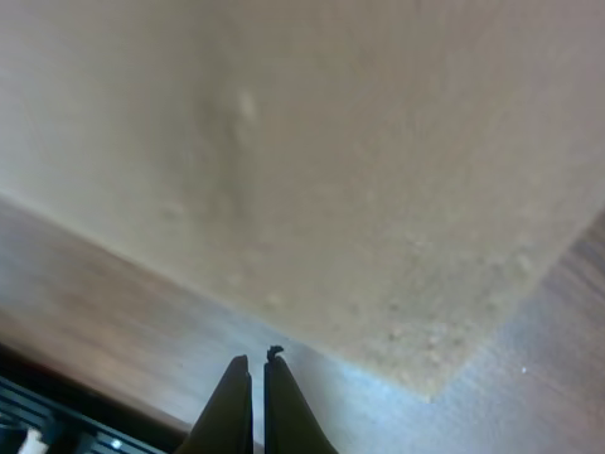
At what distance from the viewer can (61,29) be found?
120 mm

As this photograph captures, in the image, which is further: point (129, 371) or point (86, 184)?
point (129, 371)

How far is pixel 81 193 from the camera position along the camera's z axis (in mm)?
146

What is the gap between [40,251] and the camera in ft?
0.892

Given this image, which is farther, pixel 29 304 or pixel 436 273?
pixel 29 304

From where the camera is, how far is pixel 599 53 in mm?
113

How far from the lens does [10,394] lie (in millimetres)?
333

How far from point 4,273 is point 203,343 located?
159 mm

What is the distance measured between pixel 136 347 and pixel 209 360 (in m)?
0.060

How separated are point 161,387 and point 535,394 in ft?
0.946

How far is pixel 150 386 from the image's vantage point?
338 millimetres

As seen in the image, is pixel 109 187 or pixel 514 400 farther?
pixel 514 400

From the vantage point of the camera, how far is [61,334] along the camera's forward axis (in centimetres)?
31.4

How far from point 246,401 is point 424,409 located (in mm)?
297

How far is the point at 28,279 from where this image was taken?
286 millimetres

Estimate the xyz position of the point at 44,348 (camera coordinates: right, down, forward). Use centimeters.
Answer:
(-21.8, 10.3, 32.3)

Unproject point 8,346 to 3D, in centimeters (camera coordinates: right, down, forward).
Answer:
(-25.3, 10.3, 32.6)
